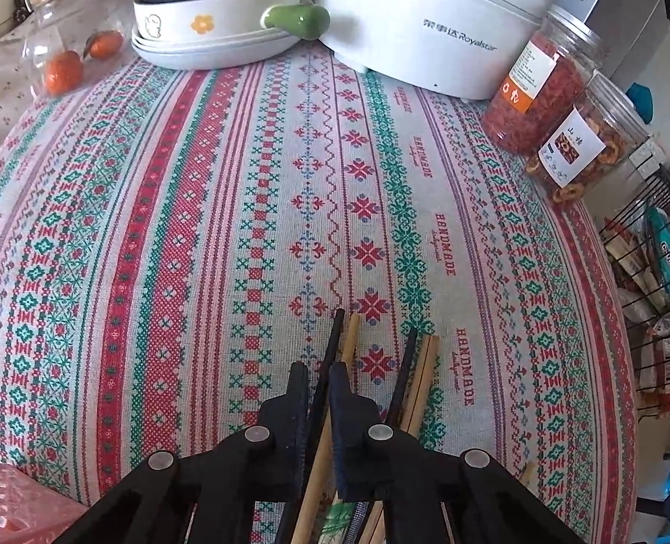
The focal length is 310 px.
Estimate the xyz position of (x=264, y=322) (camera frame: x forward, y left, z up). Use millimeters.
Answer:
(138, 32, -23)

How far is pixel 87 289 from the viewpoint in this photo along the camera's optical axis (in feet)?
0.41

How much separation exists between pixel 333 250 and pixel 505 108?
205mm

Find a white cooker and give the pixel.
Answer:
(431, 16)

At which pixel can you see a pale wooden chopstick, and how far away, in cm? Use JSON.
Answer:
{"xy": [351, 336], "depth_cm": 14.2}

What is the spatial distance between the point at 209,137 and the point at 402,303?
158 mm

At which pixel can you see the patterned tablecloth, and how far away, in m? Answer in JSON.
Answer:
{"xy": [176, 234], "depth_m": 0.147}

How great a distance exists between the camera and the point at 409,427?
0.12m

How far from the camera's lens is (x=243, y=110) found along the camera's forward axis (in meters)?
0.20

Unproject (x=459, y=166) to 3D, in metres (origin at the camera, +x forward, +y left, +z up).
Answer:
(0.210, -0.092, 0.079)

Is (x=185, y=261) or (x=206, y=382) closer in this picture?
(x=206, y=382)

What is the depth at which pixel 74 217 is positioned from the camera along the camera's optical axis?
13.7 centimetres

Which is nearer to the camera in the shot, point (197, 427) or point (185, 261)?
point (197, 427)

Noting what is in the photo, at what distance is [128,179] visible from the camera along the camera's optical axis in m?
0.15

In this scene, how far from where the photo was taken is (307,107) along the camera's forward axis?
208 mm

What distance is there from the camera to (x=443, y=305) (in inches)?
6.23

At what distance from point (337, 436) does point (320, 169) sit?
0.495 feet

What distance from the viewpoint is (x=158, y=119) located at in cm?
18.0

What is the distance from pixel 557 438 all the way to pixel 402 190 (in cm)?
18.5

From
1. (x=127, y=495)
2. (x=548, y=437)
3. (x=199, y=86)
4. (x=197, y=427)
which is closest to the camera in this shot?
(x=127, y=495)
